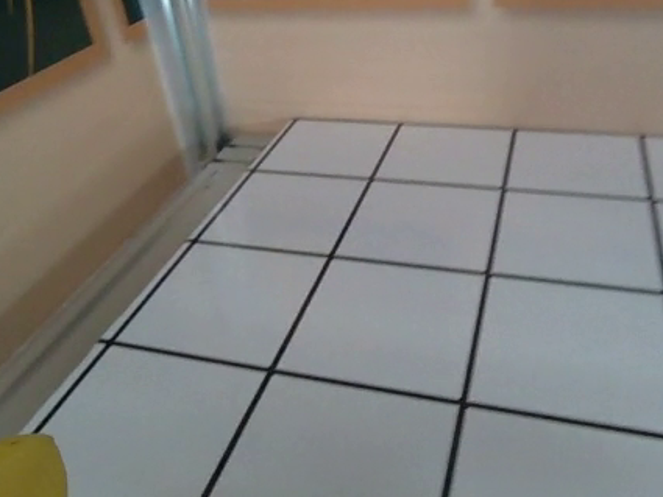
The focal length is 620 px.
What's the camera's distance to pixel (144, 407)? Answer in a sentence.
Pixel (144, 407) sits about 31.3 centimeters away.

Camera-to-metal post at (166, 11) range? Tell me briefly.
Approximately 52.0 centimeters.

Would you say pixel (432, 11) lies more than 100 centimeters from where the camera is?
no

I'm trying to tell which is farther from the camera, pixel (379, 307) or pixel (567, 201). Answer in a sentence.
That would be pixel (567, 201).

